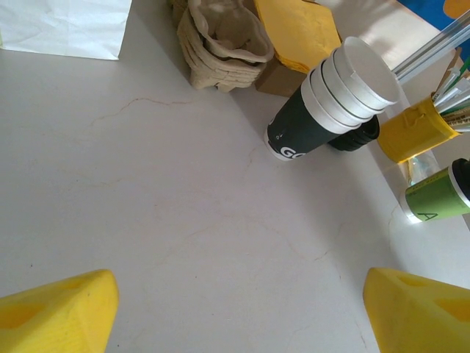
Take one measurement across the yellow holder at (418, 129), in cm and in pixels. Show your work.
Physical size ≈ 8.5 cm
Opposite edges: (404, 110), (425, 150)
Size in the image = sqrt((425 - 404)^2 + (150 - 110)^2) = 45 px
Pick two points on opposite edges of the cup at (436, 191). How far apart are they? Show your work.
Physical size ≈ 7.2 cm
Opposite edges: (433, 174), (441, 218)
Size in the image = sqrt((441 - 433)^2 + (218 - 174)^2) = 45 px
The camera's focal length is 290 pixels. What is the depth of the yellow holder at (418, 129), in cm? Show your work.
Distance from the camera = focal length * physical size / size in the image = 290 * 8.5 / 45 = 54.8 cm
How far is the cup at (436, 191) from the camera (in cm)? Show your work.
Distance from the camera = focal length * physical size / size in the image = 290 * 7.2 / 45 = 46.4 cm
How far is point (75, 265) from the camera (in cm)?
23.2
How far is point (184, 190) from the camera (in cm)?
31.2
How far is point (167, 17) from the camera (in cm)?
41.8
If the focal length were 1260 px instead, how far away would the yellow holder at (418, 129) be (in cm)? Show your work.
Distance from the camera = focal length * physical size / size in the image = 1260 * 8.5 / 45 = 238.0 cm
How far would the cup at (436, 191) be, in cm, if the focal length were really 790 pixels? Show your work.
Distance from the camera = focal length * physical size / size in the image = 790 * 7.2 / 45 = 126.4 cm
